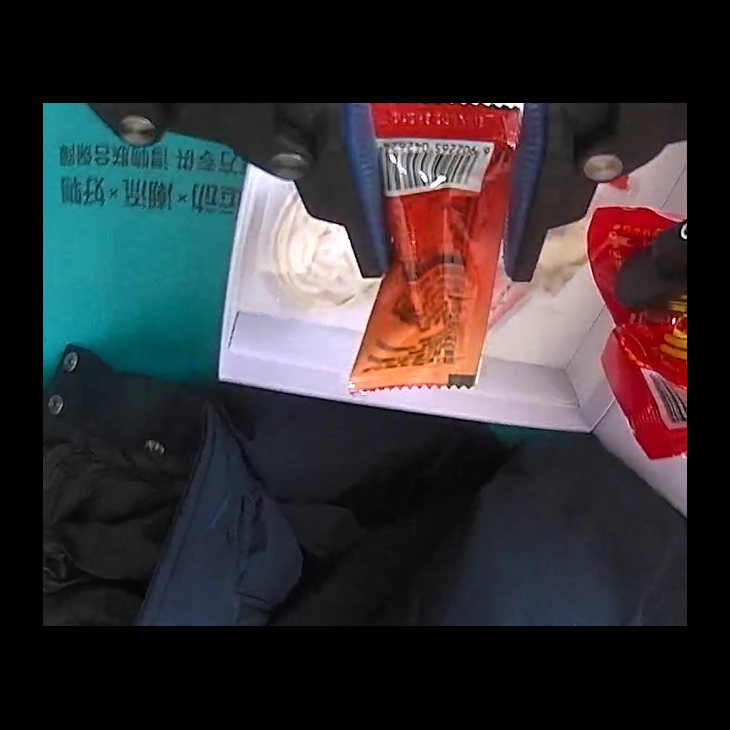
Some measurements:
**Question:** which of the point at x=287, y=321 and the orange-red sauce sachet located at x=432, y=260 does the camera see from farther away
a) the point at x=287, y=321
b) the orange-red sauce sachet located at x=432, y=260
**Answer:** a

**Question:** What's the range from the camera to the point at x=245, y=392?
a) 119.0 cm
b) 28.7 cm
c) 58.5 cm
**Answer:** b

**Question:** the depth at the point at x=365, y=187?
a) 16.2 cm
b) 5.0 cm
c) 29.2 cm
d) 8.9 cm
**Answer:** d

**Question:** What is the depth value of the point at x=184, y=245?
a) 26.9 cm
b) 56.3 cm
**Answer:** a

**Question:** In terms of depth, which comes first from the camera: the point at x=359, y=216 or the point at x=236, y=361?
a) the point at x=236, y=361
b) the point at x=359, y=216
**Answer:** b

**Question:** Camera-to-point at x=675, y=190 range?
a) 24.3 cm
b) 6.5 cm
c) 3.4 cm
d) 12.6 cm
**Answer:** a

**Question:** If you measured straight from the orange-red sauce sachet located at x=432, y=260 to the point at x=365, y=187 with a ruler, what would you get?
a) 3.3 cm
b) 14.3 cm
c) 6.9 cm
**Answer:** a

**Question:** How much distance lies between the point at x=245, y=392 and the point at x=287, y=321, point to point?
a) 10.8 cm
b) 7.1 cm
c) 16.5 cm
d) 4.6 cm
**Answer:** d

